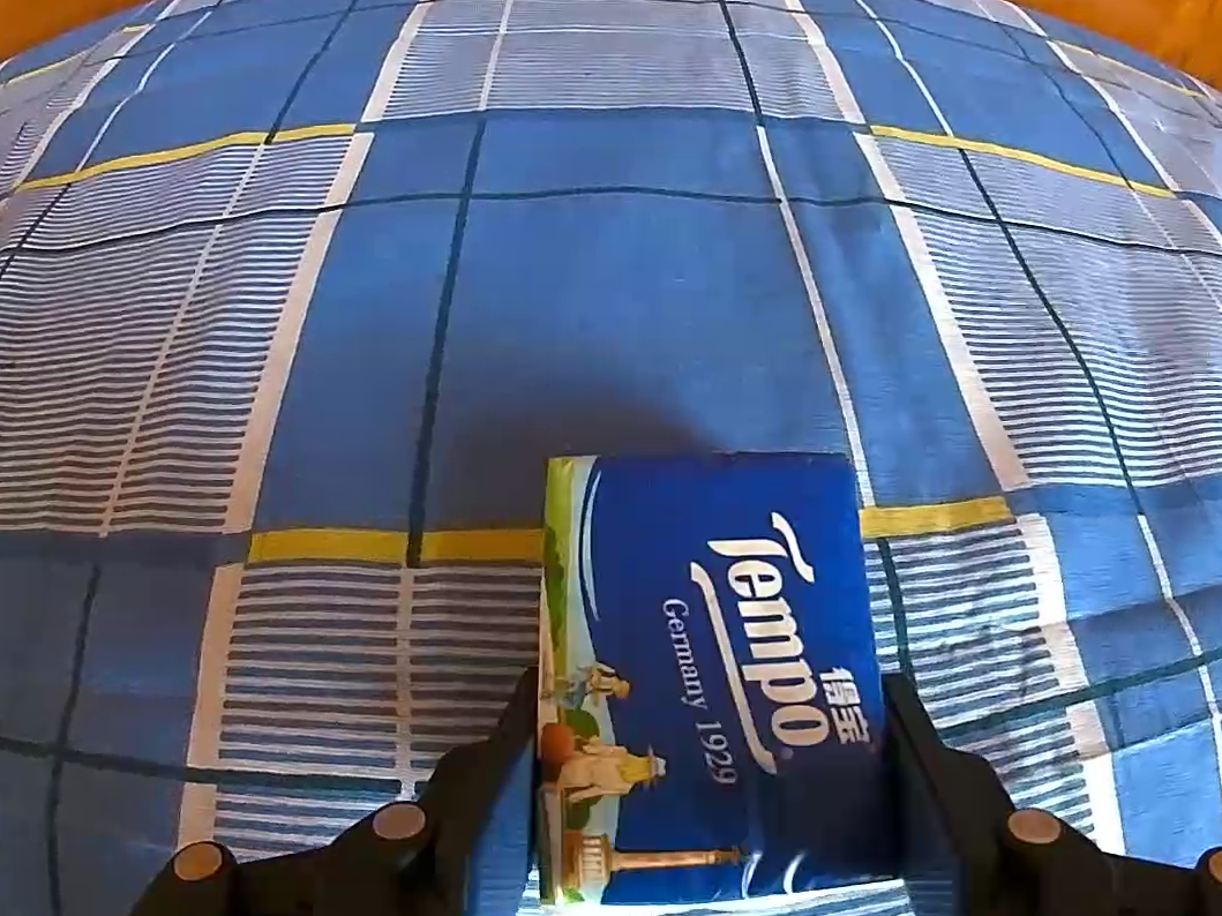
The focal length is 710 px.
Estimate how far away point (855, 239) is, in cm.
19.5
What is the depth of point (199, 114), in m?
0.188
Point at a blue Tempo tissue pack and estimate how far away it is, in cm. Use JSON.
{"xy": [707, 658], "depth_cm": 9.8}
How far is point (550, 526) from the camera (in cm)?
11.0
